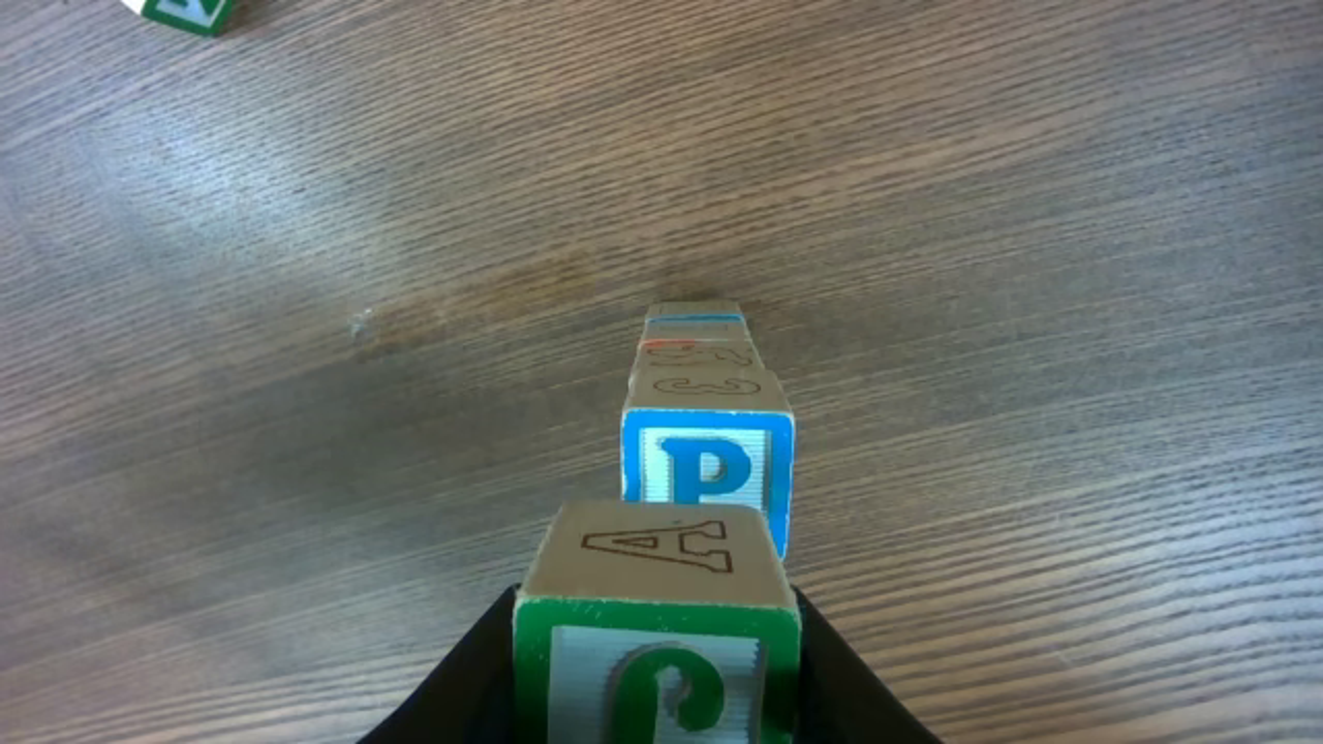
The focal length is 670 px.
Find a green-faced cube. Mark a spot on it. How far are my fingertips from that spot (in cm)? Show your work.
Where the fingertips would meet: at (653, 616), depth ≈ 9.5 cm
Green-faced cube: at (654, 610), depth ≈ 7.3 cm
Ahead = object depth − fingertip depth = 7.3 − 9.5 = -2.2 cm
Right of the fingertips ≈ 0.0 cm
Down from the fingertips ≈ -0.9 cm
Distance = √(ahead² + right² + down²) = √((-2.2)² + 0.0² + (-0.9)²) = 2.4 cm
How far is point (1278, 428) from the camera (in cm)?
23.0
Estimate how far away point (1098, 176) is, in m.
0.213
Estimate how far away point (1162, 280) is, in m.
0.220
